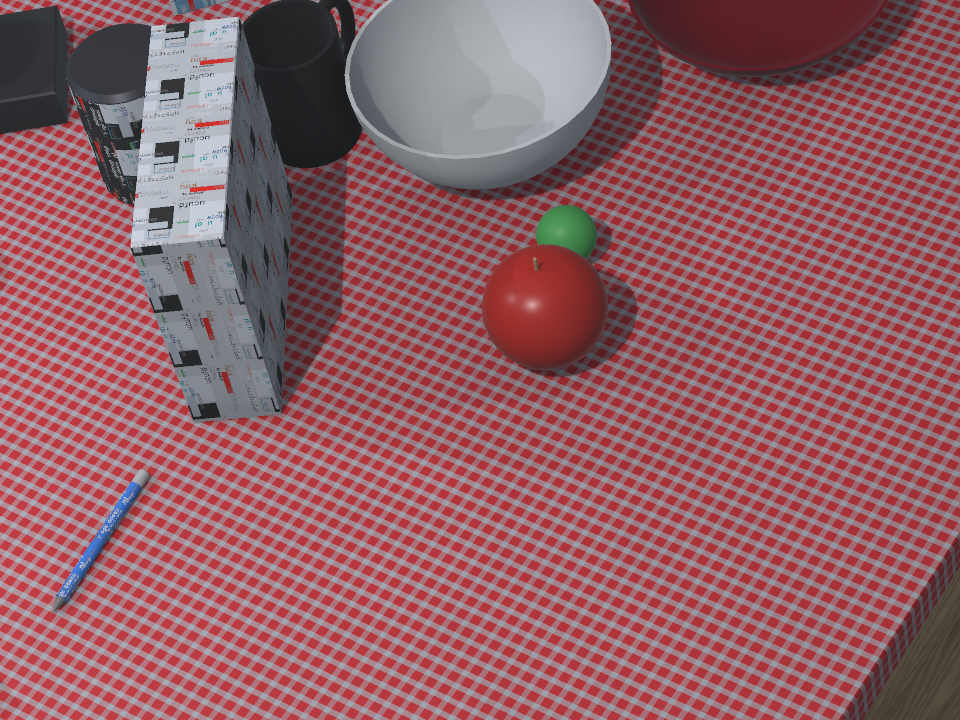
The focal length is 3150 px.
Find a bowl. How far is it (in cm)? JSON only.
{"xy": [479, 85], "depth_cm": 217.0}
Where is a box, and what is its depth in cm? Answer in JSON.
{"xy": [213, 220], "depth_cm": 189.7}
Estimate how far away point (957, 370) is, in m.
1.96
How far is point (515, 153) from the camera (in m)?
2.04
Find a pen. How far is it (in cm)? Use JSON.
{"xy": [101, 538], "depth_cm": 197.0}
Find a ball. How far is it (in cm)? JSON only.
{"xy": [568, 229], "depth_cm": 203.3}
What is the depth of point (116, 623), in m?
1.94
